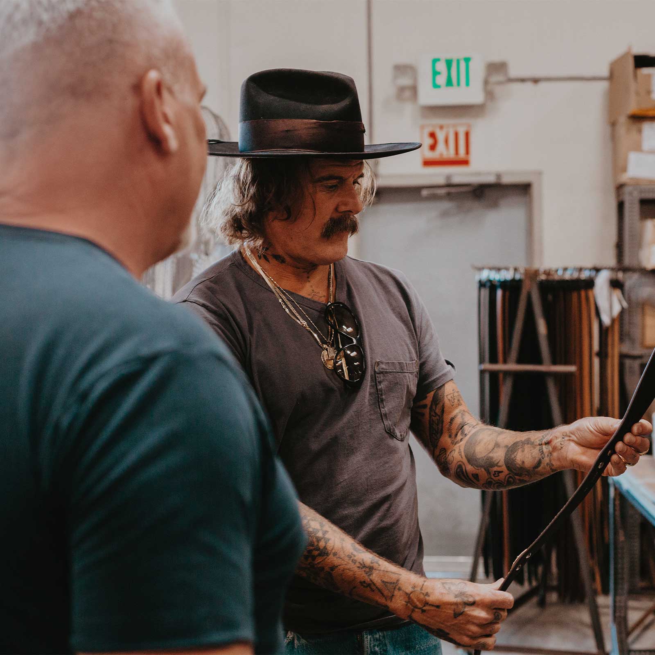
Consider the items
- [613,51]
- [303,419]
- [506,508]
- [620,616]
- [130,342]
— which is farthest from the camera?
[613,51]

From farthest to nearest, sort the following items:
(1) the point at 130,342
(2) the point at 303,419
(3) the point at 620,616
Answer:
(3) the point at 620,616, (2) the point at 303,419, (1) the point at 130,342

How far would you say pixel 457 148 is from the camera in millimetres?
3848

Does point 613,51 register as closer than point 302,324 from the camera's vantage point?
No

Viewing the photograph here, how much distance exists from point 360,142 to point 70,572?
1056mm

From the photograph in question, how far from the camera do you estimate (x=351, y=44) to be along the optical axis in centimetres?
387

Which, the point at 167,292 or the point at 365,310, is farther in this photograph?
the point at 167,292

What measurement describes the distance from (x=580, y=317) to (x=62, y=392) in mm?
2988

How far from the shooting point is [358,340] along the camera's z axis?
4.27 ft

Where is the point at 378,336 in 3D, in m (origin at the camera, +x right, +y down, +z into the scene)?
(0.10, 0.02, 1.33)

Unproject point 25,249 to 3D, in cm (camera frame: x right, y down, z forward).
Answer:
(-21, -5, 47)

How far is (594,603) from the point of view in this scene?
2.80 m

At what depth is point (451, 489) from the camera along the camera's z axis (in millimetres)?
3922

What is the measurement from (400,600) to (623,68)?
323cm

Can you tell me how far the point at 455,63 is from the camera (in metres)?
3.76

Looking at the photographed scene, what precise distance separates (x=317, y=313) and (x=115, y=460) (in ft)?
2.94

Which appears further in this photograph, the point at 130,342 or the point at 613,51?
the point at 613,51

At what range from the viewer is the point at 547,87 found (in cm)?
380

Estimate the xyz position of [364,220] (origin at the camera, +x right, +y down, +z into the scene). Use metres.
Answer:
(0.21, -0.63, 3.99)

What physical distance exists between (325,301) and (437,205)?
9.12 feet

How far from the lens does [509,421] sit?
3.07 m

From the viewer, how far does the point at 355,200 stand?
135 centimetres

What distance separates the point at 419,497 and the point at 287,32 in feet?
9.05
